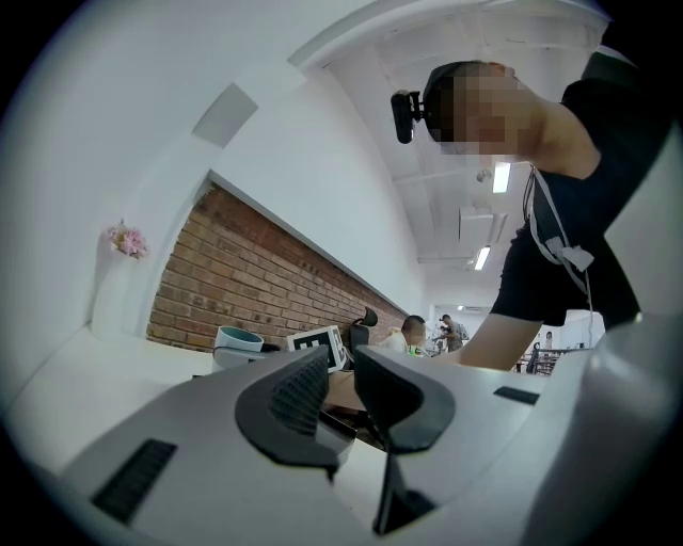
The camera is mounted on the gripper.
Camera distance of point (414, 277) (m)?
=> Close to 3.39 metres.
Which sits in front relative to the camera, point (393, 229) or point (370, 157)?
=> I'd say point (370, 157).
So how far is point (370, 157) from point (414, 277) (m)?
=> My estimate is 2.66 metres.
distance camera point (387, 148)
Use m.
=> Its depth is about 1.67 metres.
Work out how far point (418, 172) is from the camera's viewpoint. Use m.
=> I'd say 1.86 metres.
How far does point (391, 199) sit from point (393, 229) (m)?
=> Looks like 0.41 metres.
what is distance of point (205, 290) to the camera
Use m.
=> Maybe 0.59 metres.
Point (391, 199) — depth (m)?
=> About 2.04 metres from the camera.
